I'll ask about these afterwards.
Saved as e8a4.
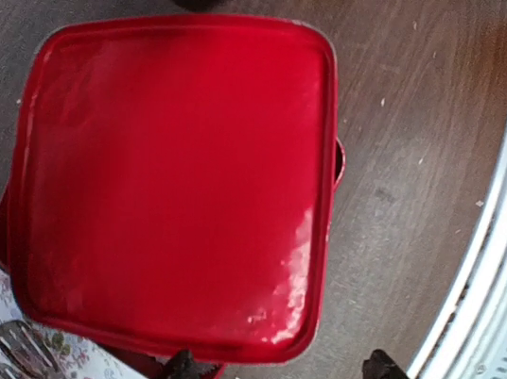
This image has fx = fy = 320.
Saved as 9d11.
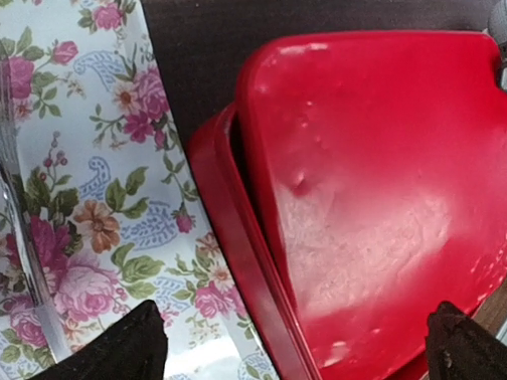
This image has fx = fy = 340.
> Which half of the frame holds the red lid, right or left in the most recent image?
right
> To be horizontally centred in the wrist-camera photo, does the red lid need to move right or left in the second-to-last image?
right
